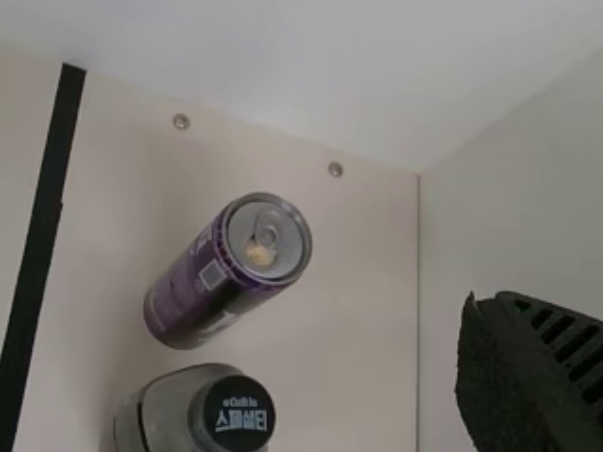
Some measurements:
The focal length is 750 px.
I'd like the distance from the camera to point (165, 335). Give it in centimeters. approximately 50.2 cm
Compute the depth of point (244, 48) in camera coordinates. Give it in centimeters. approximately 54.4 cm
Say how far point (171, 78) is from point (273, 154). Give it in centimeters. approximately 10.5 cm
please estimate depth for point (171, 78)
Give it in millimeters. approximately 575 mm
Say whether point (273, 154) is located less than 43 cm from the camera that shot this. no
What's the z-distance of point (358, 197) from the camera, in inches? approximately 25.4 in
